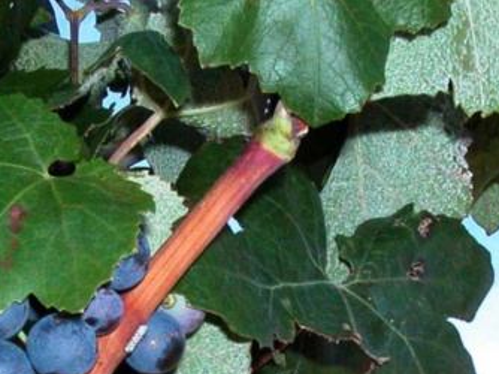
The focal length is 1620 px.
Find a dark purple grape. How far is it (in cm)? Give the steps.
Pixel: (62, 347)
Opposite edges: (29, 334), (94, 361)
Size in the image = √((94 - 29)² + (361 - 334)²) = 70 px
Physical size ≈ 1.4 cm
Depth = focal length × physical size / size in the image = 1620 × 1.4 / 70 = 32.4 cm
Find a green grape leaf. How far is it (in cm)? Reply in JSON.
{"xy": [363, 313], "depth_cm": 39.3}
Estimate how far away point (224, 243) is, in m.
0.367
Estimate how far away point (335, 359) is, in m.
0.411
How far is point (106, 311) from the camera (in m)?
0.334
